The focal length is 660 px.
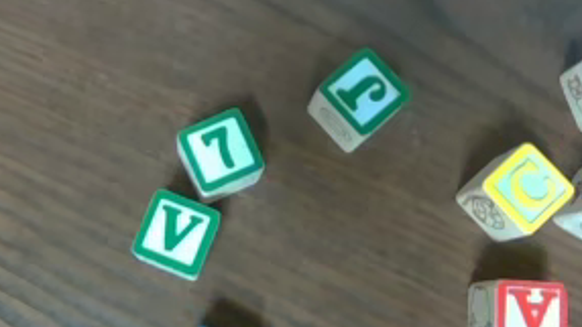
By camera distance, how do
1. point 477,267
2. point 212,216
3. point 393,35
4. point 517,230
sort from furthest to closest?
1. point 393,35
2. point 477,267
3. point 517,230
4. point 212,216

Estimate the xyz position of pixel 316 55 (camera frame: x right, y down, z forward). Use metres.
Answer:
(0.011, -0.051, 0.334)

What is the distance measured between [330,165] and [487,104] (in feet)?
0.266

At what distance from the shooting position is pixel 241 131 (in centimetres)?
28.8

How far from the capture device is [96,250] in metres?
0.297

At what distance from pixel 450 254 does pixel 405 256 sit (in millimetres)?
21

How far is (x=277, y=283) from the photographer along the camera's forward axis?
0.306m

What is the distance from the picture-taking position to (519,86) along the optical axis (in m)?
0.344

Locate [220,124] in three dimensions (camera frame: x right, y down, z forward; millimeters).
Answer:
(-31, -16, 288)

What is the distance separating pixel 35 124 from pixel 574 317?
267mm

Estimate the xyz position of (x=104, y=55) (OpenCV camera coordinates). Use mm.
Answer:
(-91, -53, 319)

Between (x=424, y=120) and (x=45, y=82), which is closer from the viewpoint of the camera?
(x=45, y=82)

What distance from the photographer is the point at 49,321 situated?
0.286m

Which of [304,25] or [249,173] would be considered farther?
[304,25]

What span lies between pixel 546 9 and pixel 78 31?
22.8cm

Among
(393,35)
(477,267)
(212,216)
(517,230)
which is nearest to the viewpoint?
(212,216)

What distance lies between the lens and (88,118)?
0.310 meters

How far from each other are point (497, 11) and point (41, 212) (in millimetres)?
241

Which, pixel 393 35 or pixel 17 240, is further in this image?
pixel 393 35

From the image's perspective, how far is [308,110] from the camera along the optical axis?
12.72 inches

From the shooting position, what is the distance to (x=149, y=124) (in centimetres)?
31.4

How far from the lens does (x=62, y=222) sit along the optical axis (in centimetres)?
29.7
